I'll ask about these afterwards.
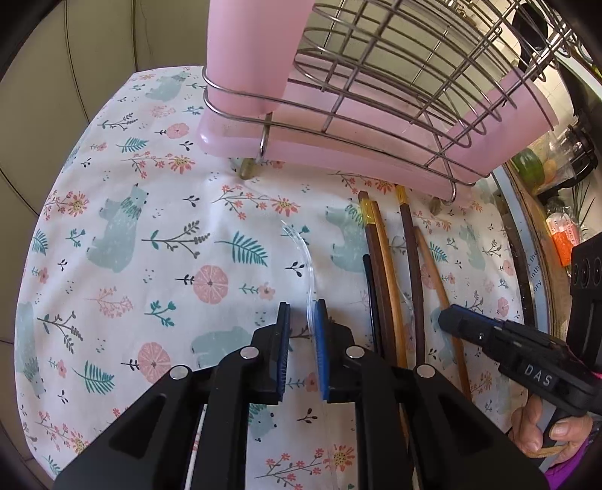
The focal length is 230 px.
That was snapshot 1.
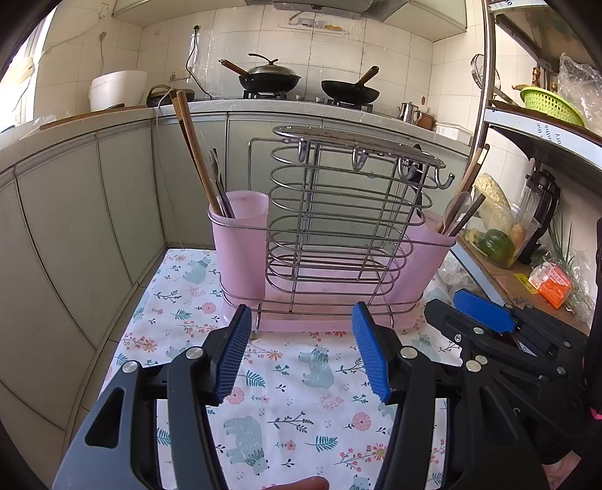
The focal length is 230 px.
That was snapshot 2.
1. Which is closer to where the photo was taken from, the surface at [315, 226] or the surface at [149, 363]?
The surface at [149, 363].
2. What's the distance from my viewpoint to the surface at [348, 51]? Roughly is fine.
Approximately 1.04 metres.
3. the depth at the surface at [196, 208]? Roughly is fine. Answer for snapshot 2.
Approximately 1.03 metres.
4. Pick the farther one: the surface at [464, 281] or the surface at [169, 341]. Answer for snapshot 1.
The surface at [464, 281].
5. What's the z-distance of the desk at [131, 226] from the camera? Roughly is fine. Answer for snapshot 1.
Approximately 0.12 metres.
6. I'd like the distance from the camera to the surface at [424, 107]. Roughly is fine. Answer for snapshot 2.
Approximately 1.07 metres.
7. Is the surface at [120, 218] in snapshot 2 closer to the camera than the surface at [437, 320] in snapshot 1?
No.
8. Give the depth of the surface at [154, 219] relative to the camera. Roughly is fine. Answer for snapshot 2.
Approximately 0.98 metres.
